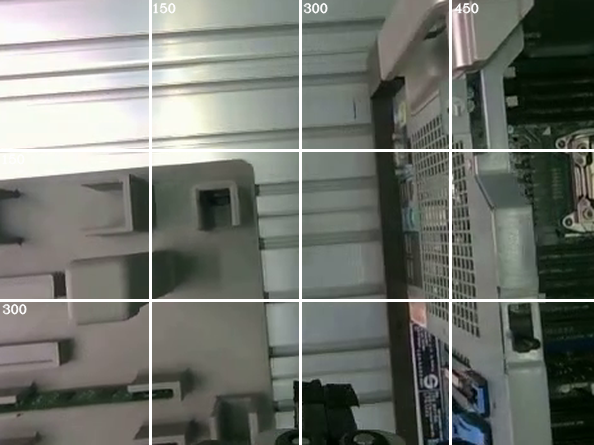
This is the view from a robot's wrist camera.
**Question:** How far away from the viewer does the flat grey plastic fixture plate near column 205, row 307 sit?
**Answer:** Along the camera's viewing axis, the flat grey plastic fixture plate near column 205, row 307 is 364 mm out.

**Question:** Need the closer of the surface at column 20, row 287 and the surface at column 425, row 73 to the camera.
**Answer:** From the camera's viewpoint, the closer of the surface at column 20, row 287 and the surface at column 425, row 73 is the surface at column 425, row 73.

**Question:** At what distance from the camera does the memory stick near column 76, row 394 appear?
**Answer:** The range from the camera to the memory stick near column 76, row 394 is 353 mm.

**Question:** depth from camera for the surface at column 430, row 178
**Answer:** The distance from the camera to the surface at column 430, row 178 is 287 mm.

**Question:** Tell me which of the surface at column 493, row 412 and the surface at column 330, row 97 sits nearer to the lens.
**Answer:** Depth-wise, of the surface at column 493, row 412 and the surface at column 330, row 97, the nearer is the surface at column 493, row 412.

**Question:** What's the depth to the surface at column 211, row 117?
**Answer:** In this image, the depth of the surface at column 211, row 117 is roughly 374 mm.

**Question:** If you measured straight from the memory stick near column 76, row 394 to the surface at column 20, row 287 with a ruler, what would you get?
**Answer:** The real-world distance between the memory stick near column 76, row 394 and the surface at column 20, row 287 is approximately 84 mm.

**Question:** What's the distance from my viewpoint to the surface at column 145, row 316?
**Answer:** Along the camera's viewing axis, the surface at column 145, row 316 is 362 mm out.

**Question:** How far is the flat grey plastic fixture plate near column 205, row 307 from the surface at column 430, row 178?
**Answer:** The distance of the flat grey plastic fixture plate near column 205, row 307 from the surface at column 430, row 178 is about 182 mm.

